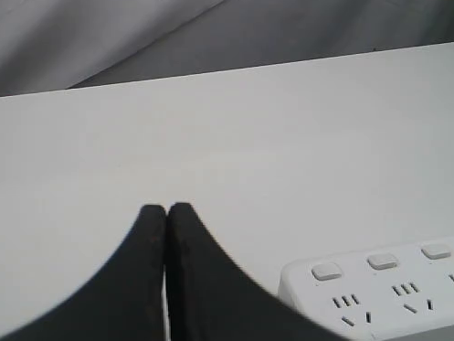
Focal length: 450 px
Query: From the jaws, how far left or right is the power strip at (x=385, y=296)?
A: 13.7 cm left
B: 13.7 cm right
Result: B
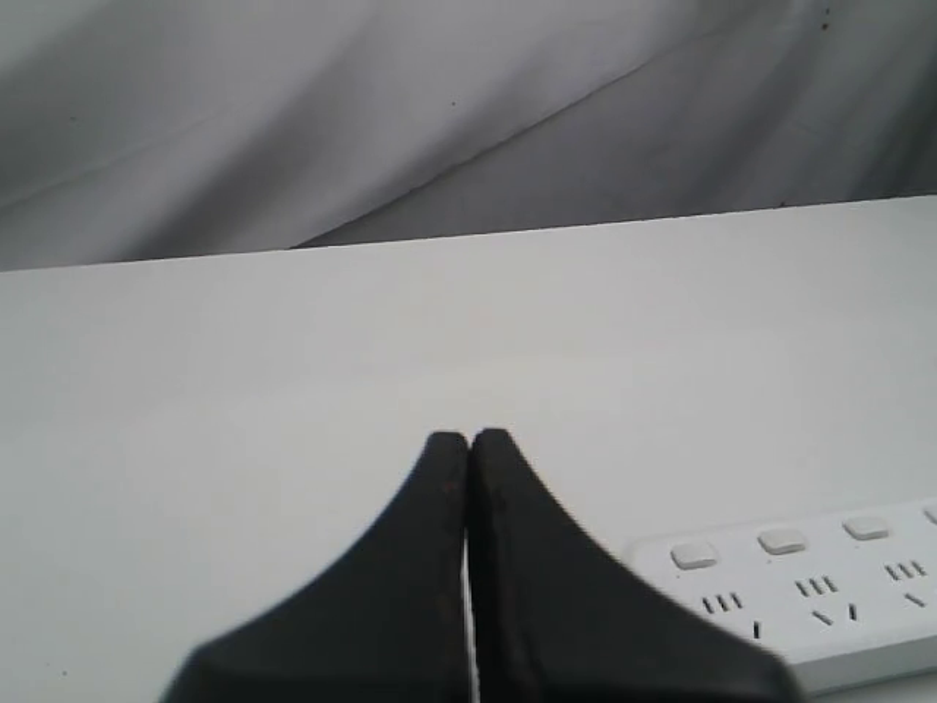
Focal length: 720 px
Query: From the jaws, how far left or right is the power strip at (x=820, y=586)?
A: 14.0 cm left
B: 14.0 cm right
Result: B
